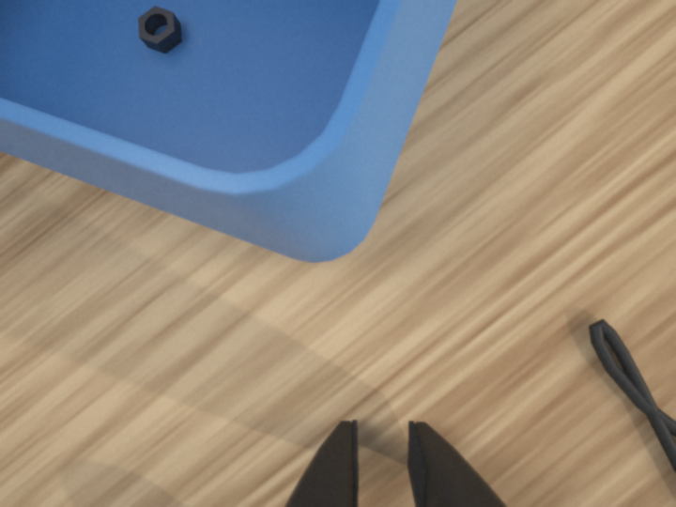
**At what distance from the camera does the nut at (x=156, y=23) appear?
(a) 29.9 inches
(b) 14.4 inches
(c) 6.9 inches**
c

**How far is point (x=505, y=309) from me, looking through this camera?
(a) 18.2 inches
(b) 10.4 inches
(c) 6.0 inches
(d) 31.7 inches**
c

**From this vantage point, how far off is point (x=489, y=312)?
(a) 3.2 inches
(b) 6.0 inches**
b

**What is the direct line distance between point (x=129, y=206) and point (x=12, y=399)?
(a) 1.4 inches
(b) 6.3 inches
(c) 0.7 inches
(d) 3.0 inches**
d

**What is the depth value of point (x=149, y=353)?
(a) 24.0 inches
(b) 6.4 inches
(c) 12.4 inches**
b

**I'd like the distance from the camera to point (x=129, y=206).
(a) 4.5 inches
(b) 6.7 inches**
b

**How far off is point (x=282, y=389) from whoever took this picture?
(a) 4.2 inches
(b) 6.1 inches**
b

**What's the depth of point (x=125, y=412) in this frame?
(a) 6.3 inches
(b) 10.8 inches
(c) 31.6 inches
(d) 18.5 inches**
a

